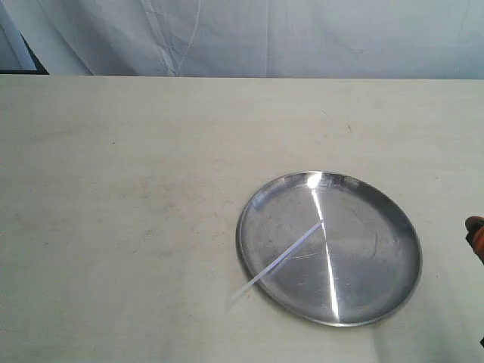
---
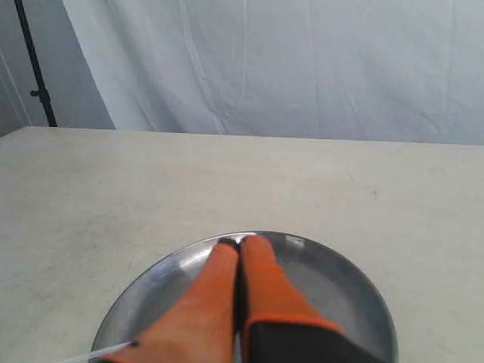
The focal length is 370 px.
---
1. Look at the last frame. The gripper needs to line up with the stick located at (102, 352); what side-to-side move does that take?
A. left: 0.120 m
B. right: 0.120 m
A. left: 0.120 m
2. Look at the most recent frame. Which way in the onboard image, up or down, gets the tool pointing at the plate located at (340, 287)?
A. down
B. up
A. down
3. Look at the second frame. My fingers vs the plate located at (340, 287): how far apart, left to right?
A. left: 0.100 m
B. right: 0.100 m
B. right: 0.100 m
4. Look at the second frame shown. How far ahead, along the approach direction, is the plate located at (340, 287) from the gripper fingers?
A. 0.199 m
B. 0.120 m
A. 0.199 m
